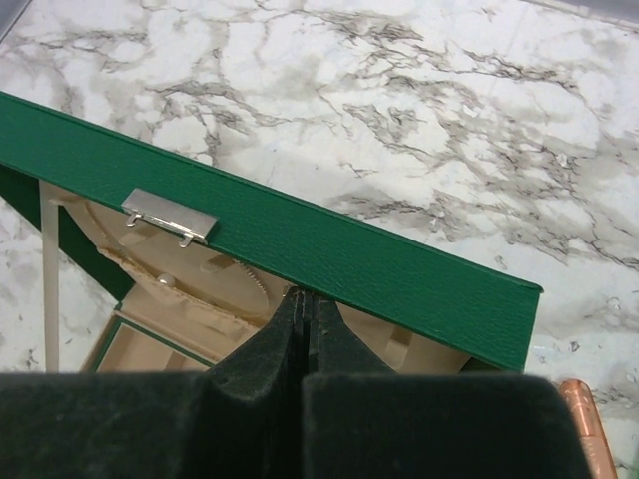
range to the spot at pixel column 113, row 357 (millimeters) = 309
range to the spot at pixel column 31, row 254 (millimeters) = 405
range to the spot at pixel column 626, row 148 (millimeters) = 347
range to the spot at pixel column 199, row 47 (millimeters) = 444
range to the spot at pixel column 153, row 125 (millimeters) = 425
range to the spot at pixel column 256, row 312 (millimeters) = 236
